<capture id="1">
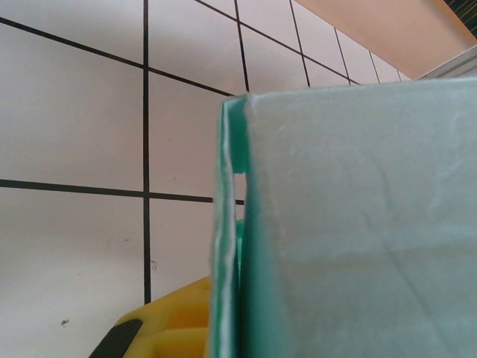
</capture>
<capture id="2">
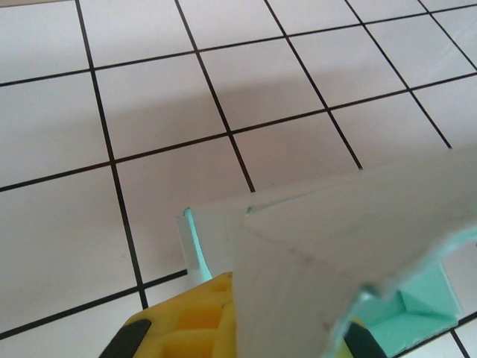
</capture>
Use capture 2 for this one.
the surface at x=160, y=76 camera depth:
27.5cm
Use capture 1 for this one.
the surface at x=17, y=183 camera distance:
15.1cm
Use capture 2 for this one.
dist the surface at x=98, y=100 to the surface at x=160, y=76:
6.0cm
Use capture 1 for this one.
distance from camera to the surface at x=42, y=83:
17.4cm
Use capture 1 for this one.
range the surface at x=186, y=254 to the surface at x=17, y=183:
10.2cm
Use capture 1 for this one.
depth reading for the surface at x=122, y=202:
17.9cm
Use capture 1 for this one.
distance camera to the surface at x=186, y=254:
19.2cm
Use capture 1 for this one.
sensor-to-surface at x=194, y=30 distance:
26.7cm
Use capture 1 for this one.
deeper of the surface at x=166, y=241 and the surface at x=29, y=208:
The surface at x=166, y=241
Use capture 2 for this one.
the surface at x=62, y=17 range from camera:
29.1cm
